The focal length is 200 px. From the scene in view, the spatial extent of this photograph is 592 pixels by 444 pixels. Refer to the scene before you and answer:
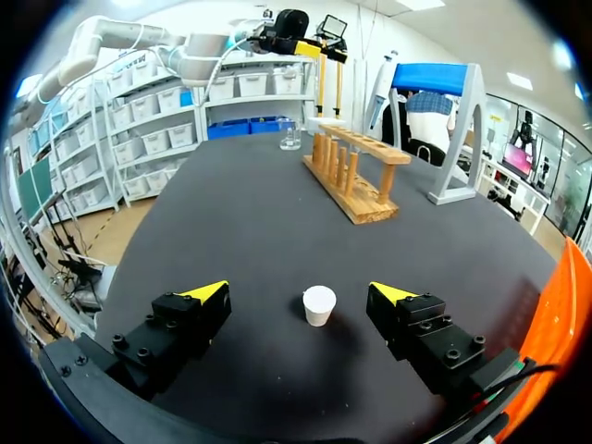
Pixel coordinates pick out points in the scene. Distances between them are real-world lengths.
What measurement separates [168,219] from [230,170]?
0.619 ft

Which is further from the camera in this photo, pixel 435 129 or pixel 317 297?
pixel 435 129

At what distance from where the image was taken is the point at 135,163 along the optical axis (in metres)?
1.516

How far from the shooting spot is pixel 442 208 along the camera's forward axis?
26.2 cm

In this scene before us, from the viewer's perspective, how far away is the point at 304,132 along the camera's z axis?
0.748m

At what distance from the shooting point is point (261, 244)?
0.199 meters

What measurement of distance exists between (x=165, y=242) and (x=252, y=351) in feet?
0.556

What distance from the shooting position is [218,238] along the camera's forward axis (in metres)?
0.206

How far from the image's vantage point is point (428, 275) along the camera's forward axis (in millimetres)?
156

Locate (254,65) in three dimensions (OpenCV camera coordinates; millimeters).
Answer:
(-498, -1670, 1633)

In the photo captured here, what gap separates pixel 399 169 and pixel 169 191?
1.611 ft

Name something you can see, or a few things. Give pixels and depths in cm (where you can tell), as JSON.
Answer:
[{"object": "stopper", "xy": [318, 304], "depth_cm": 11.3}, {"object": "rack", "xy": [356, 175]}]

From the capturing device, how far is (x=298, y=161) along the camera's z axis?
428 millimetres

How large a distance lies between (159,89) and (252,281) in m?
2.634

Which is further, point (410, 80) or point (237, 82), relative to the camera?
point (237, 82)

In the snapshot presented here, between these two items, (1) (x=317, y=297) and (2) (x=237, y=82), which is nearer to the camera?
(1) (x=317, y=297)

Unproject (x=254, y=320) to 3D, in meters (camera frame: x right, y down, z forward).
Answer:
(-0.034, 0.077, 0.128)

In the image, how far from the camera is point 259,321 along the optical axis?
0.128 meters
